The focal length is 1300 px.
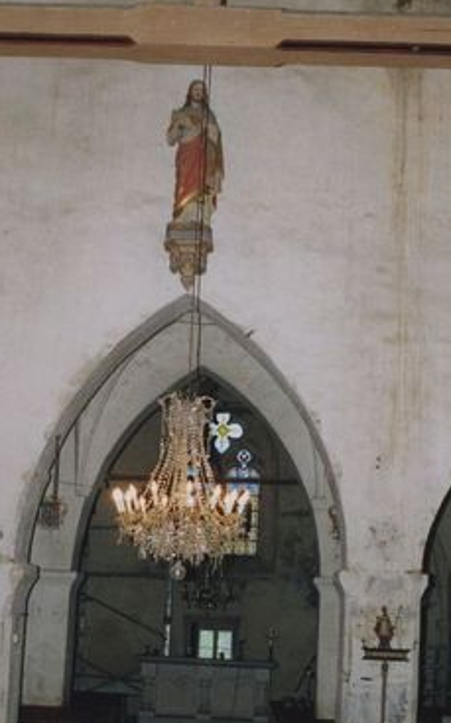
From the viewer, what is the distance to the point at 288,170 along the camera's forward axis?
1485 centimetres

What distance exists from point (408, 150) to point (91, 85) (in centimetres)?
370

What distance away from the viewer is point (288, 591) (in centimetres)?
2762

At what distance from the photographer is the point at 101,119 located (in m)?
14.9

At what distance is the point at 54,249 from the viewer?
1468 cm

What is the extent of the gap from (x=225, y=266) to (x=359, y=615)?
413 cm

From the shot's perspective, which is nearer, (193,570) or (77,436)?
(77,436)

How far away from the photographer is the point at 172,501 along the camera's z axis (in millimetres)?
12822

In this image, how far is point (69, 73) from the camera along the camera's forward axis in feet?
49.3

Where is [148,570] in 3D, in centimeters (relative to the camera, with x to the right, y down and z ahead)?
(-165, 450, 2777)

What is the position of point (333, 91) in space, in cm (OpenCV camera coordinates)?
(124, -310, 1508)

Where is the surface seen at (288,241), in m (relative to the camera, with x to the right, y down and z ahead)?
(0.71, -1.35, 14.69)

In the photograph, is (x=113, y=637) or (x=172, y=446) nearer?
(x=172, y=446)

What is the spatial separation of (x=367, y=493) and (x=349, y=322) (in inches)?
75.6

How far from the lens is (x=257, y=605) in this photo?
27552 millimetres

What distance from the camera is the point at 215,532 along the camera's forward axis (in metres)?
12.9

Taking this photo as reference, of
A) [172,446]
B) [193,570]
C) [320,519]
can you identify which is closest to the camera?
[172,446]

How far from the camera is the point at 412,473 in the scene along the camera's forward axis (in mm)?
14326

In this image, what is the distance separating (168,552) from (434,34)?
256 inches

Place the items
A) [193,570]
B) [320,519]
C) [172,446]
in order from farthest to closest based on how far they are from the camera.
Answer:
[193,570]
[320,519]
[172,446]

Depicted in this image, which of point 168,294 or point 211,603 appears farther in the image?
point 211,603

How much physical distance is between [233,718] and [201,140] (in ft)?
41.4

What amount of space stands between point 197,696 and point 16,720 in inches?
370
